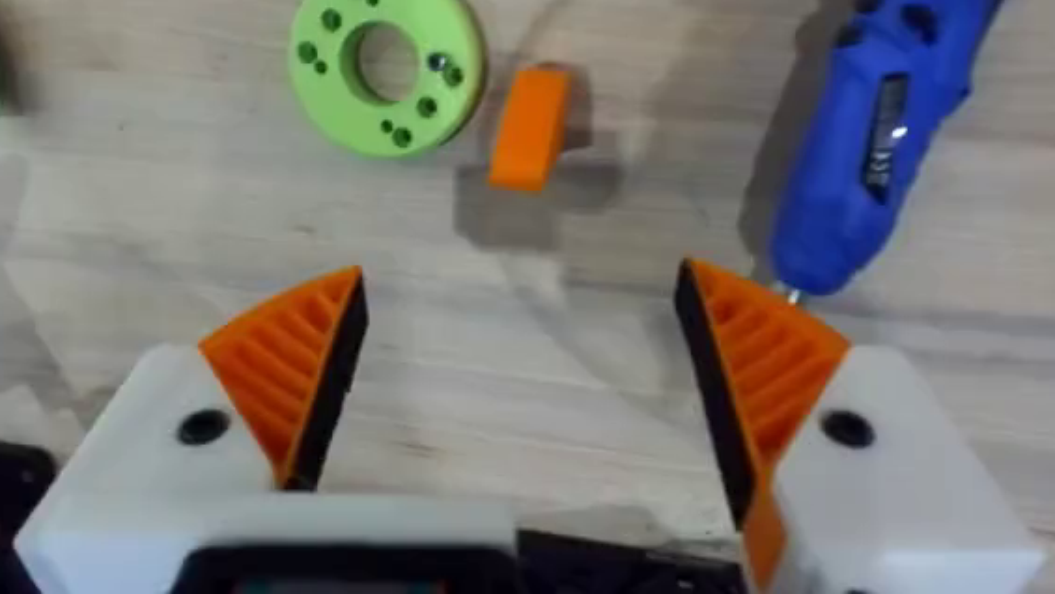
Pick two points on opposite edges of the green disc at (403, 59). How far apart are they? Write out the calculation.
Physical span ≈ 9.0 cm
Edge pixels: (288, 59), (482, 59)
Span in the image = 482 - 288 = 194 px
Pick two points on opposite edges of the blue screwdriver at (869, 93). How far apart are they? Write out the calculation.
Physical span ≈ 4.6 cm
Edge pixels: (827, 77), (940, 121)
Span in the image = √((940 - 827)² + (121 - 77)²) = 121 px
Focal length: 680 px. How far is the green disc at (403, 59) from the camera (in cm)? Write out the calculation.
Distance from the camera = focal length · physical span / span in the image = 680 · 9.0 / 194 = 31.5 cm
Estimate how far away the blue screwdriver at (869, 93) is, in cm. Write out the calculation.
Distance from the camera = focal length · physical span / span in the image = 680 · 4.6 / 121 = 25.9 cm
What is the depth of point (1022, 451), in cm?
33.8
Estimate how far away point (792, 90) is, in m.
0.305
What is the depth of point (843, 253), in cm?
27.9
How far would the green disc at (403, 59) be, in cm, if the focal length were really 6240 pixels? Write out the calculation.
Distance from the camera = focal length · physical span / span in the image = 6240 · 9.0 / 194 = 289.5 cm
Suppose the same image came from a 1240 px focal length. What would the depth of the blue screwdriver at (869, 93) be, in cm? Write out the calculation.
Distance from the camera = focal length · physical span / span in the image = 1240 · 4.6 / 121 = 47.1 cm
